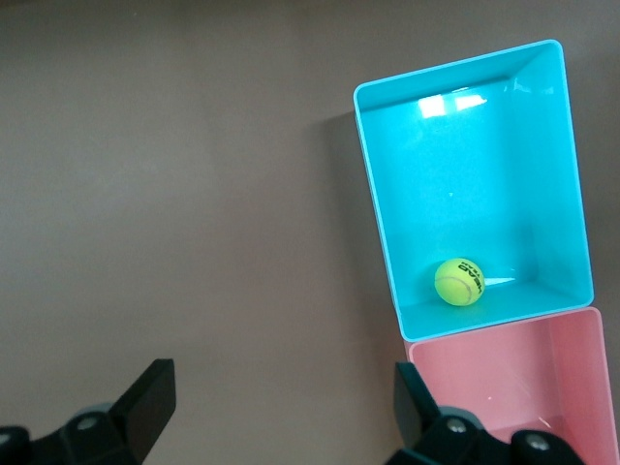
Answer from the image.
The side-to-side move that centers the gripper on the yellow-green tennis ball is twenty-one centimetres right.
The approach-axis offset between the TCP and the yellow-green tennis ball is thirty-four centimetres.
